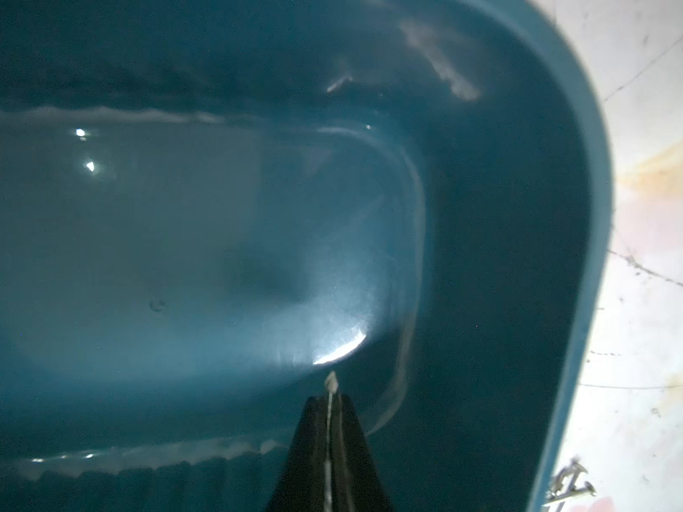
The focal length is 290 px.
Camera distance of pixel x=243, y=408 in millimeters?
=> 122
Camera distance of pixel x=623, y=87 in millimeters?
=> 127
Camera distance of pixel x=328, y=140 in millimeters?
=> 102
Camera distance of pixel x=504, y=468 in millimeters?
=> 86
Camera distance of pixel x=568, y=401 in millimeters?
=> 72
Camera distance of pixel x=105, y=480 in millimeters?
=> 116
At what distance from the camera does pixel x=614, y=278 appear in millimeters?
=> 153
